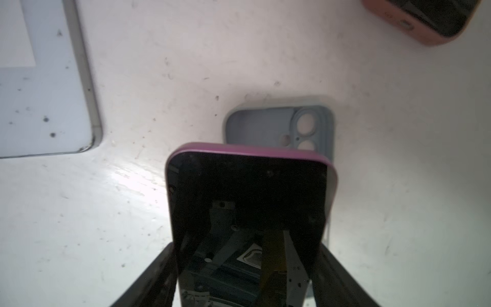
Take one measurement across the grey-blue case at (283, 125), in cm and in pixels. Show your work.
Physical size ≈ 7.9 cm
Edge pixels: (227, 116), (334, 134)
Size in pixels = √((334 - 227)² + (134 - 116)²) = 109 px
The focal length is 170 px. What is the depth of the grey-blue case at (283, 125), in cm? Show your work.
Depth = focal length · physical size / size in pixels = 170 · 7.9 / 109 = 12.3 cm
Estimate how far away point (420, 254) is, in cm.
15.9
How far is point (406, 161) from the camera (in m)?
0.14
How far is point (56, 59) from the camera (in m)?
0.10
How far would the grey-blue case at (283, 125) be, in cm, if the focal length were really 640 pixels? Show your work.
Depth = focal length · physical size / size in pixels = 640 · 7.9 / 109 = 46.4 cm
